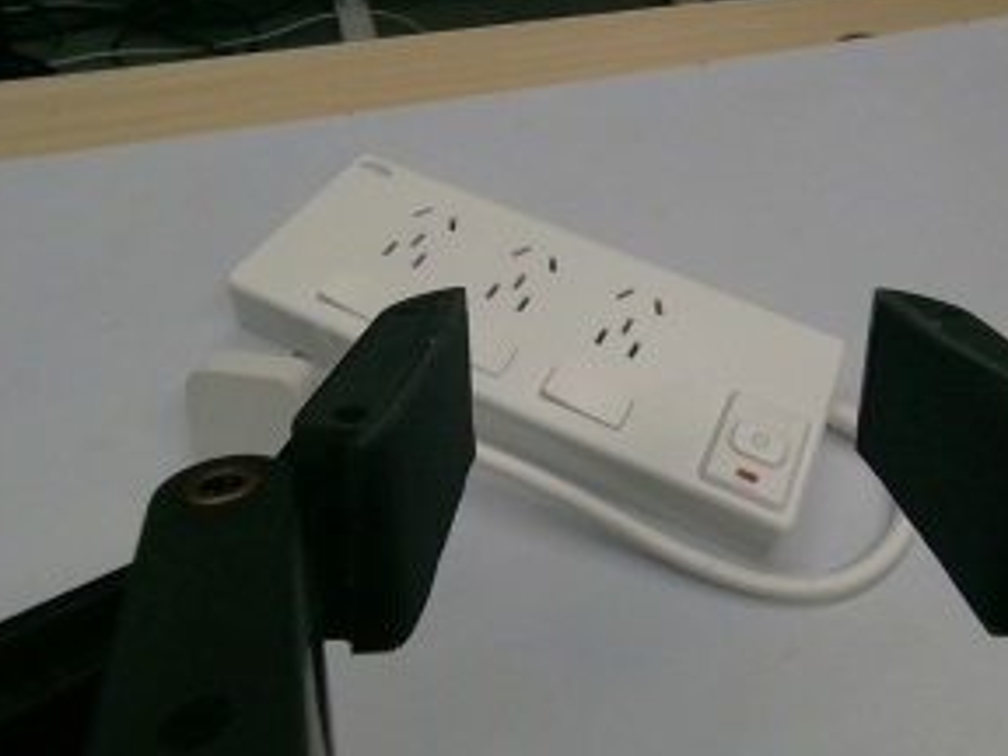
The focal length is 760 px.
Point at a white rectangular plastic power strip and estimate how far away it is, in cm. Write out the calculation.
Position in the image: (652, 386)
Edge pixels: (273, 238), (813, 454)
Span in the image = √((813 − 273)² + (454 − 238)²) = 582 px
Physical span ≈ 20.9 cm
Depth = focal length × physical span ÷ span in the image = 760 × 20.9 ÷ 582 = 27.3 cm
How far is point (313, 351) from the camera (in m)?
0.27
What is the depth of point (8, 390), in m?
0.26
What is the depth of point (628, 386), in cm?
25.8
